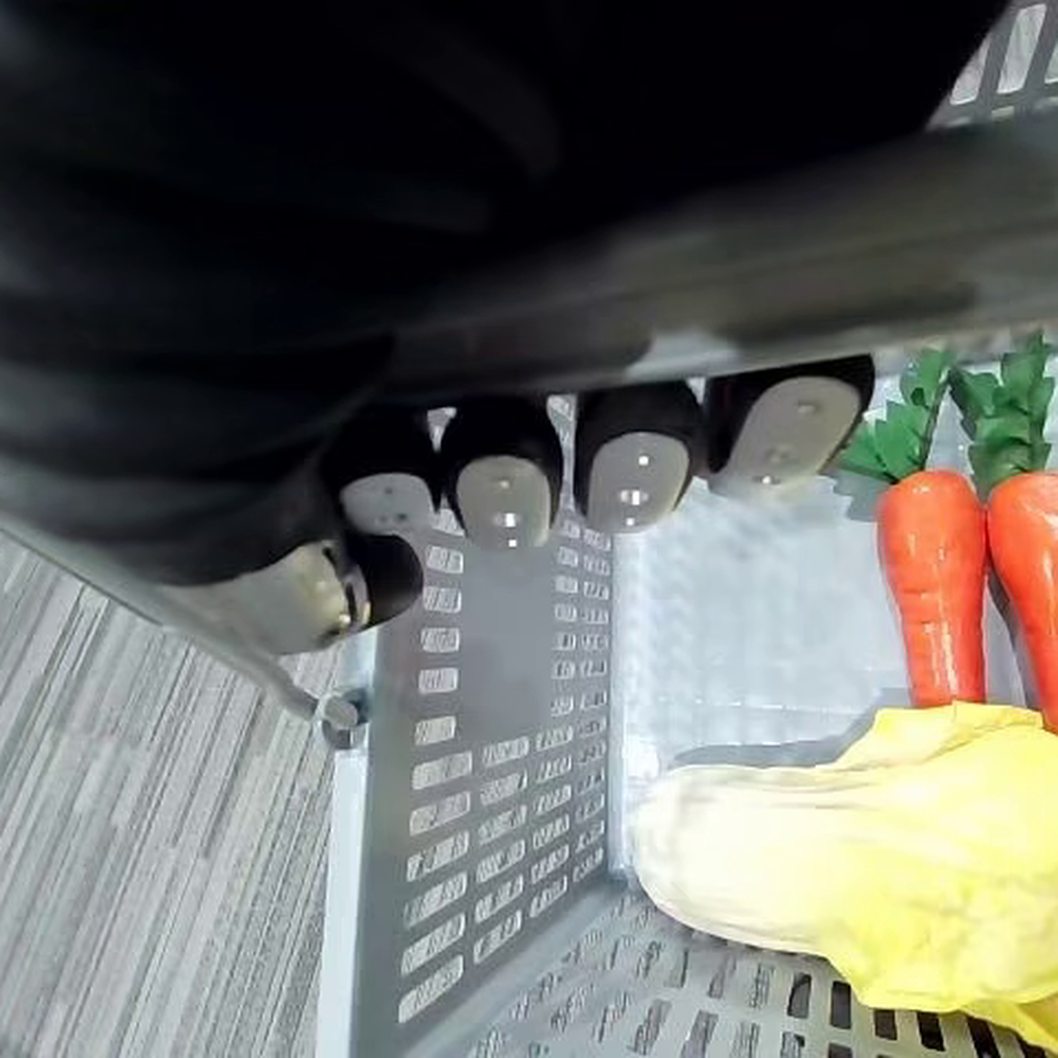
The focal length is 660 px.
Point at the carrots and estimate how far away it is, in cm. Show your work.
Location: (935, 574)
Endpoints: (933, 470), (933, 704)
Apparent size = 704 - 470 = 234 px
Physical size: about 10.1 cm
Distance = focal length * physical size / apparent size = 660 * 10.1 / 234 = 28.5 cm
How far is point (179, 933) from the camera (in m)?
0.921
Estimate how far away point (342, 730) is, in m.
0.195
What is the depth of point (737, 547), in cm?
34.6
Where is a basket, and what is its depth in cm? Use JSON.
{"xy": [492, 726], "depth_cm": 24.4}
